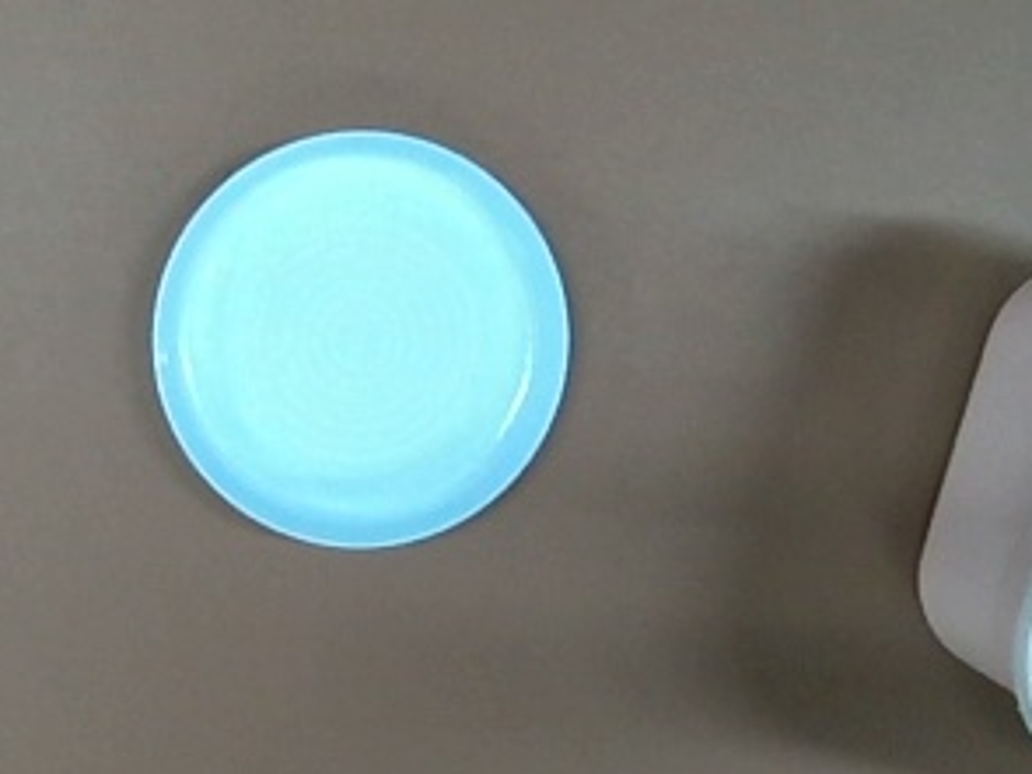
### Tell me the width of the light blue plate in the real world. I need it in inches. A rough figure will do.
7

### What's the distance to the light blue plate from the camera position in inches? A rough figure will do.
24

